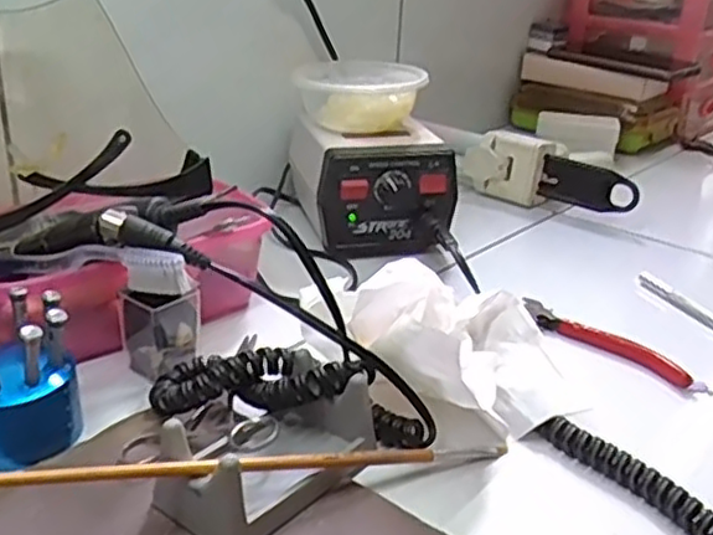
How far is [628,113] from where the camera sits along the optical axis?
2.838 ft

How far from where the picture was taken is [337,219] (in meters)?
0.577

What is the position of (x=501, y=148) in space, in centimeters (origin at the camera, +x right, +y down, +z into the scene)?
(13.0, -10.7, 70.8)

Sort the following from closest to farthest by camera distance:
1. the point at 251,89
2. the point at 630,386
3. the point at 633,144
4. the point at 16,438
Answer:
the point at 16,438 < the point at 630,386 < the point at 251,89 < the point at 633,144

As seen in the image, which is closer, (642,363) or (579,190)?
(642,363)

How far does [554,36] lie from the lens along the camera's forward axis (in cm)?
94.2

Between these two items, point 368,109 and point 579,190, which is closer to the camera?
point 368,109

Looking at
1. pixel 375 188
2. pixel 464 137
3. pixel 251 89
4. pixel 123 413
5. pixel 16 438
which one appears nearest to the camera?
pixel 16 438

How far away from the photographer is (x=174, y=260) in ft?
1.214

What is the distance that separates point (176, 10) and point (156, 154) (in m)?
0.182

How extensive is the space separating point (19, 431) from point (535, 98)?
2.436 ft

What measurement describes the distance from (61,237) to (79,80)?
11.5 centimetres

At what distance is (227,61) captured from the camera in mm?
652

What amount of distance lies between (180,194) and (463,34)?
58.1 centimetres

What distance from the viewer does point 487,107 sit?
96.6 cm

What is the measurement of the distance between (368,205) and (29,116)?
0.778 ft

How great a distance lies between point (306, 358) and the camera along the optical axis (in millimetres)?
387

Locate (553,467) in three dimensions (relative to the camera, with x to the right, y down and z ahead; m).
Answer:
(0.097, 0.098, 0.391)

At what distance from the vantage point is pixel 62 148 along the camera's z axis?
48.6 centimetres

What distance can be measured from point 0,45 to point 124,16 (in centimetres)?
18.1

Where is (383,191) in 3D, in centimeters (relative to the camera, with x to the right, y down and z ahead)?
(2.0, -5.5, 57.5)

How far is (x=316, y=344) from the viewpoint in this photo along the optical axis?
42.0 centimetres

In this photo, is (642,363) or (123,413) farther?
(642,363)
